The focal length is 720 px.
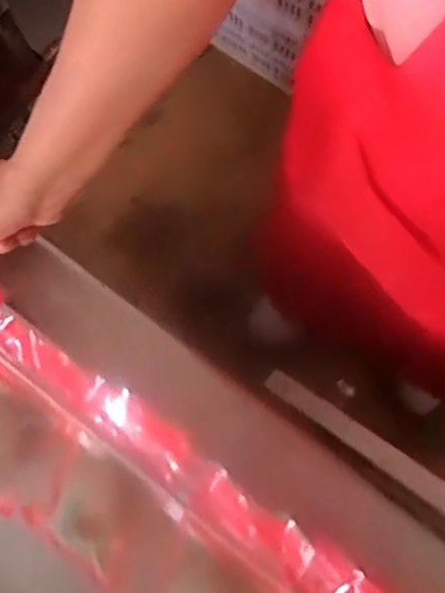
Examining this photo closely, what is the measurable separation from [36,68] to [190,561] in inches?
26.38

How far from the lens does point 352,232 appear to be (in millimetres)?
539

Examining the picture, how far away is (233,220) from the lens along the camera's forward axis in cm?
130.8

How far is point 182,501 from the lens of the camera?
0.557 metres

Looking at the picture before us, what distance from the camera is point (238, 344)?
126.7 cm

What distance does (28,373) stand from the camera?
0.566 meters

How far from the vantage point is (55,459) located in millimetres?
567

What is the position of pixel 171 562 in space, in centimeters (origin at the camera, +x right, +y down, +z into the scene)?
(-3.3, 17.9, 55.6)

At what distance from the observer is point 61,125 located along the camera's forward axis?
460mm

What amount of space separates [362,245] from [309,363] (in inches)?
29.64

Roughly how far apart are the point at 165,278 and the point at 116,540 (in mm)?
733

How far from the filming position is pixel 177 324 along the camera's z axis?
49.76 inches

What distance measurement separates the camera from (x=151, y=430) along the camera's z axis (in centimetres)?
55.8

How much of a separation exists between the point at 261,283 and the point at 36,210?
81.0 centimetres

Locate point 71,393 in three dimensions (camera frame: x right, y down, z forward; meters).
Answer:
(-0.109, 0.066, 0.564)

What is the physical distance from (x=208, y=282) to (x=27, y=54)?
0.519 metres

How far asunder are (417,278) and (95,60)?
25.6cm

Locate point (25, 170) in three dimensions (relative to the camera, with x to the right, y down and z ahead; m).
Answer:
(-0.133, -0.086, 0.490)

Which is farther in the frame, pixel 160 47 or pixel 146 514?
pixel 146 514
